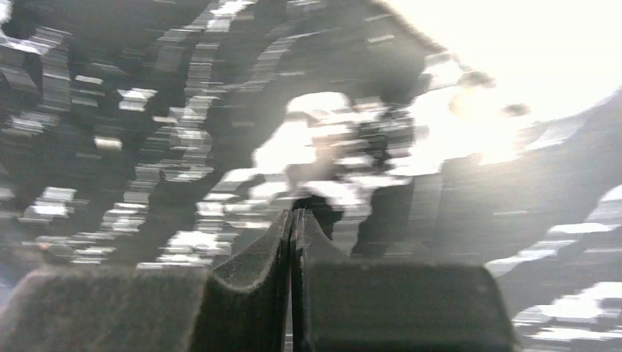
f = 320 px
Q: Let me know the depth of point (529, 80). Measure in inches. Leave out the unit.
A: 4.6
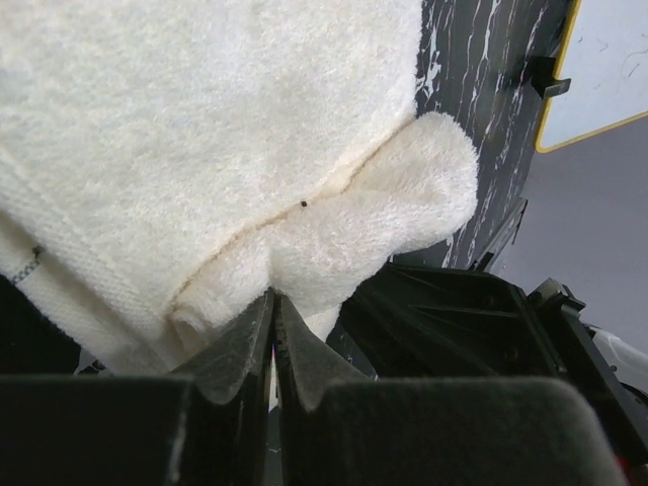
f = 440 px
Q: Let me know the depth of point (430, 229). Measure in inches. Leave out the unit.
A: 6.6
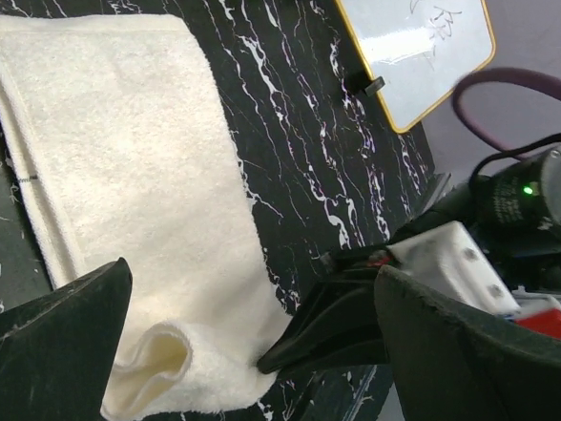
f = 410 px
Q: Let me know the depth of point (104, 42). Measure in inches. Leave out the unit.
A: 10.4
